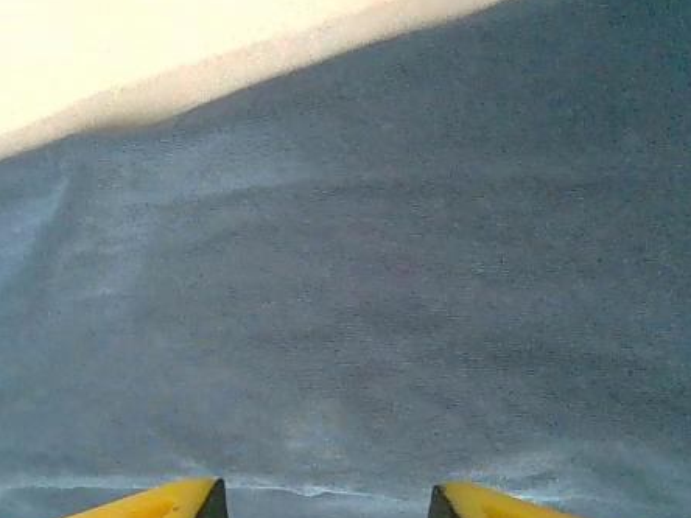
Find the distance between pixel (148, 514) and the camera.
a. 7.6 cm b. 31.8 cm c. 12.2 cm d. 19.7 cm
a
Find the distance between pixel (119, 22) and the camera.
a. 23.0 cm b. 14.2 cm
b
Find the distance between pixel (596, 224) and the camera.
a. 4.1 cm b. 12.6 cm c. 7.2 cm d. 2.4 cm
b
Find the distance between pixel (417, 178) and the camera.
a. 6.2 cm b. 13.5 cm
b
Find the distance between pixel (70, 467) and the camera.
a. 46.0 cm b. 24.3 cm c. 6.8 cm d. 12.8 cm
b
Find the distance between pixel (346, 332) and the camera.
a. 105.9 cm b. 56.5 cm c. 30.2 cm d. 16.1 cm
d
